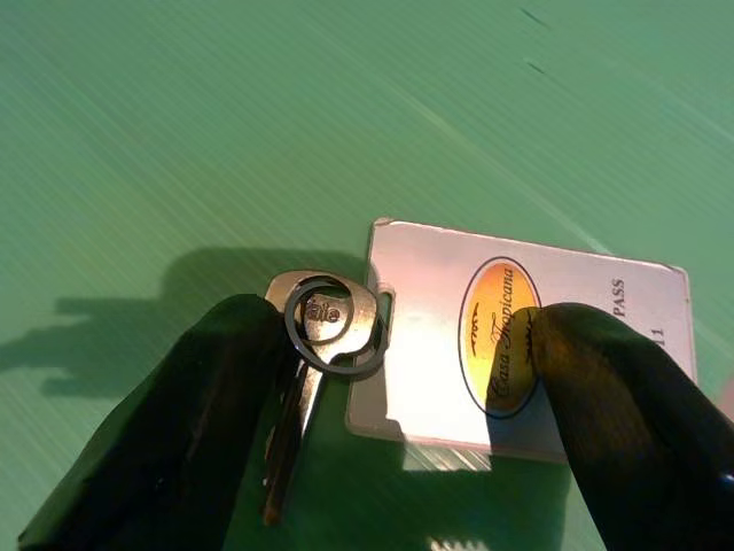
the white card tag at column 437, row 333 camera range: 0.105 meters
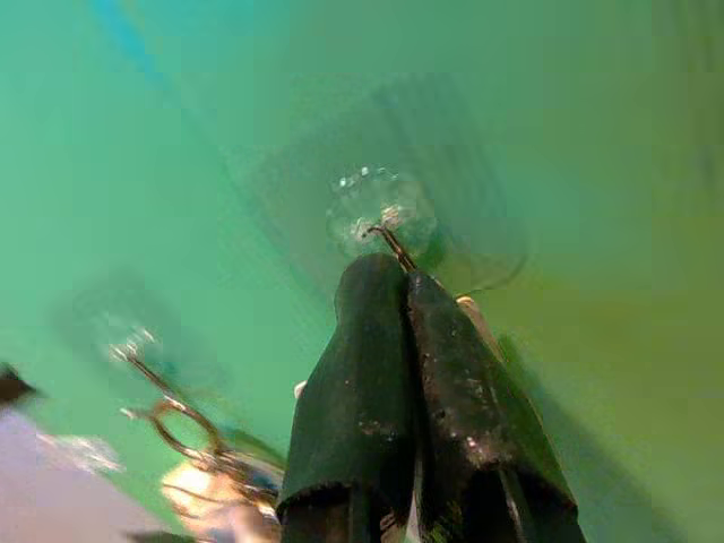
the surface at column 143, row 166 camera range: 0.116 meters
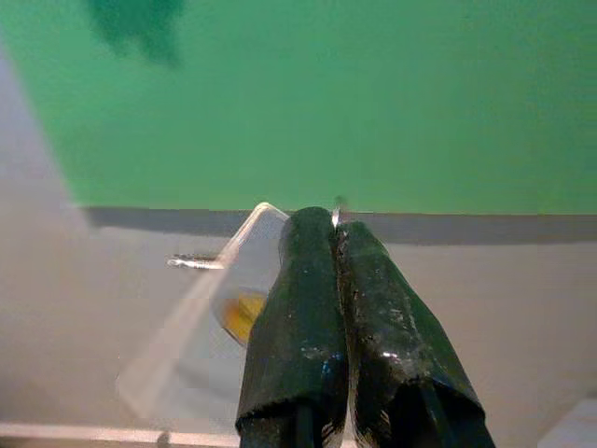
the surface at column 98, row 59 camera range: 0.270 meters
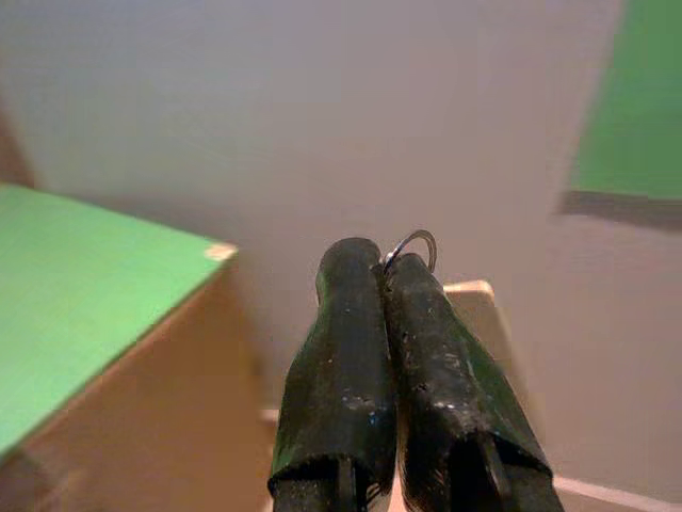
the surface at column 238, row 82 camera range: 0.432 meters
